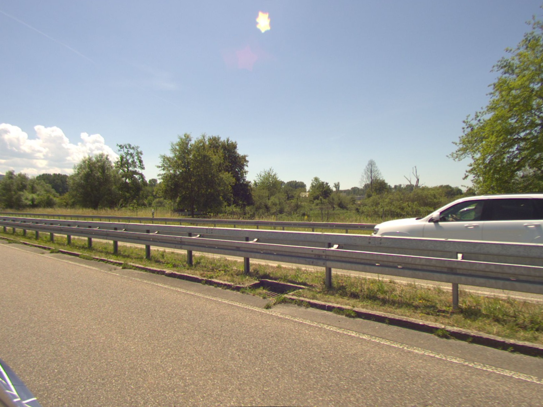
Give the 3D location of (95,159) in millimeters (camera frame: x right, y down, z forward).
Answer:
(-32873, -7911, 62986)

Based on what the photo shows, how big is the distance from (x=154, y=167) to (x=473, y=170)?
32.3 metres

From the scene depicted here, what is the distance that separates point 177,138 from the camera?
3975 centimetres

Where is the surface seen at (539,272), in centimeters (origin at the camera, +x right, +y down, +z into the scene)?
(305, 77, 387)

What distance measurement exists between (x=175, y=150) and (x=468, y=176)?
30642mm

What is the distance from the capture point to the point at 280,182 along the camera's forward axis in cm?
7225

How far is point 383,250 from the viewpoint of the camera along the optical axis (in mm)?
5606

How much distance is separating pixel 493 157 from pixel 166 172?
100ft

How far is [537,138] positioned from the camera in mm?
20027

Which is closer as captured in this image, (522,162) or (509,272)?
(509,272)

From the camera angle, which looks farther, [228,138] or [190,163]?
[228,138]

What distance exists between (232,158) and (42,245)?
44091mm

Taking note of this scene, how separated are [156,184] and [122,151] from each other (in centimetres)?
4290

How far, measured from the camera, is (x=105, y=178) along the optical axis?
6165cm

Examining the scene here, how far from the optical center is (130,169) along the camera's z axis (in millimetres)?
77126

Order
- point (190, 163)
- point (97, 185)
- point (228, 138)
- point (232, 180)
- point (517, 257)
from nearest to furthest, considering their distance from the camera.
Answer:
point (517, 257) < point (190, 163) < point (232, 180) < point (228, 138) < point (97, 185)

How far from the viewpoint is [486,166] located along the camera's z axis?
21.9 metres

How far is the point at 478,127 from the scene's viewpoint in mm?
21116

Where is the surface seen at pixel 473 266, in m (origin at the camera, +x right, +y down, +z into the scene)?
(2.53, 0.77, 4.25)

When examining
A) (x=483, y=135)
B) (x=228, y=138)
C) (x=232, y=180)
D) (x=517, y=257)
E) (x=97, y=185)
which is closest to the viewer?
(x=517, y=257)

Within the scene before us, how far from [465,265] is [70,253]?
11113 mm

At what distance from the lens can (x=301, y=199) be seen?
65.1m

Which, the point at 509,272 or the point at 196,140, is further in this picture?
the point at 196,140
